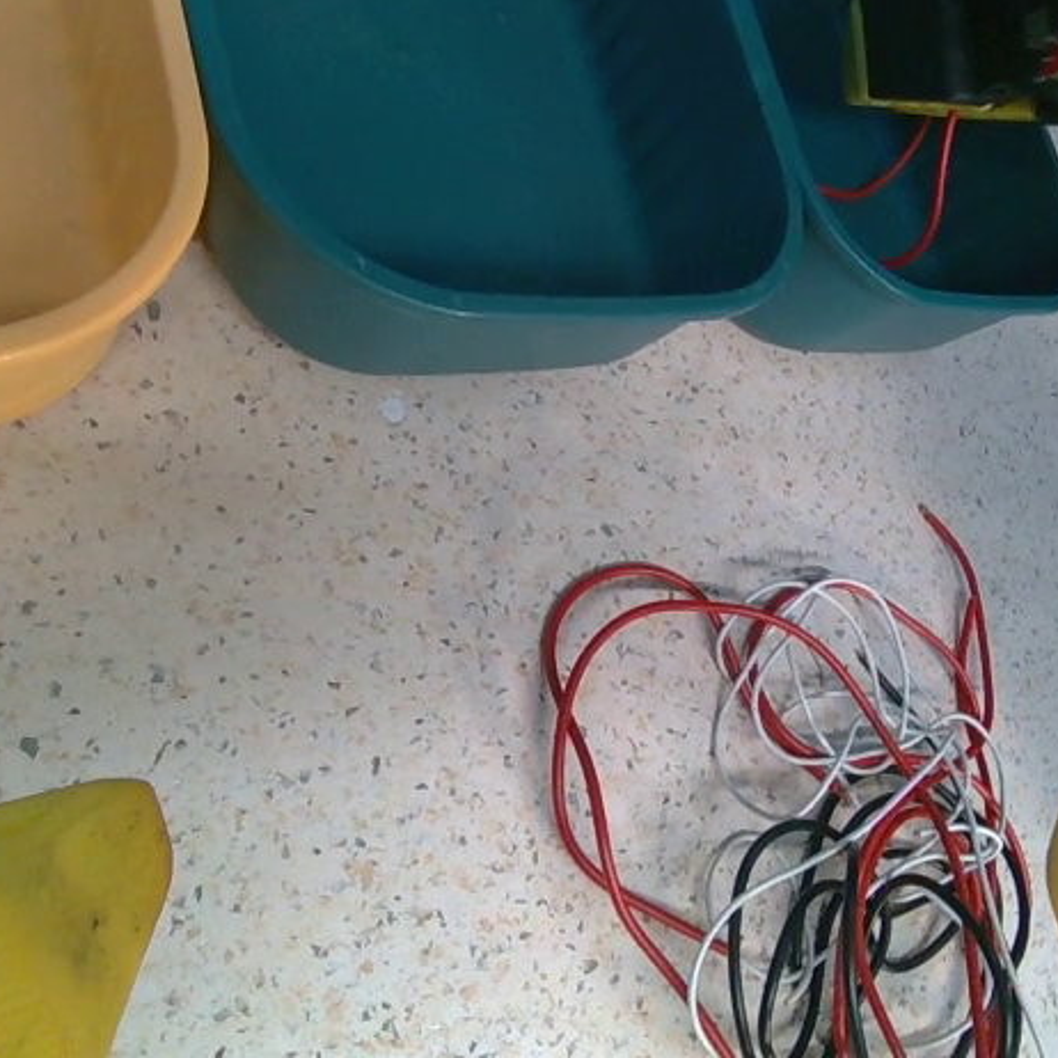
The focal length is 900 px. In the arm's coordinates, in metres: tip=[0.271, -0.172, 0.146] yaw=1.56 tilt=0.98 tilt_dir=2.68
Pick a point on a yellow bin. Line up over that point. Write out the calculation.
Yellow bin: at (30, 106)
Spot straight below the gripper: (282, 843)
Offset right in the picture ≈ -0.084 m
Offset up in the picture ≈ 0.165 m
Picture right, in the arm's axes = (cos(yaw), sin(yaw)) = (cos(1.56), sin(1.56)) = (0.011, 1.000)
Picture up, in the arm's axes = (-sin(yaw), cos(yaw)) = (-1.000, 0.011)
Move = offset right × picture right + offset up × picture up = -0.084 × (0.011, 1.000) + 0.165 × (-1.000, 0.011) = (-0.166, -0.082) m
Target = tip + move = (0.271, -0.172) + (-0.166, -0.082) = (0.105, -0.254) m
Distance to move = √((-0.166)² + (-0.082)²) = 0.185 m
Already lined up (within 0.02 m)? 0.185 ≥ 0.02, so no
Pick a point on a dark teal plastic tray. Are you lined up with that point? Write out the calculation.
Dark teal plastic tray: at (488, 166)
Spot straight below the gripper: (282, 843)
Offset right in the picture ≈ 0.035 m
Offset up in the picture ≈ 0.202 m
Picture right, in the arm's axes = (cos(yaw), sin(yaw)) = (cos(1.56), sin(1.56)) = (0.011, 1.000)
Picture up, in the arm's axes = (-sin(yaw), cos(yaw)) = (-1.000, 0.011)
Move = offset right × picture right + offset up × picture up = 0.035 × (0.011, 1.000) + 0.202 × (-1.000, 0.011) = (-0.202, 0.037) m
Target = tip + move = (0.271, -0.172) + (-0.202, 0.037) = (0.069, -0.135) m
Distance to move = √((-0.202)² + 0.037²) = 0.205 m
Lined up (within 0.02 m)? 0.205 ≥ 0.02, so no
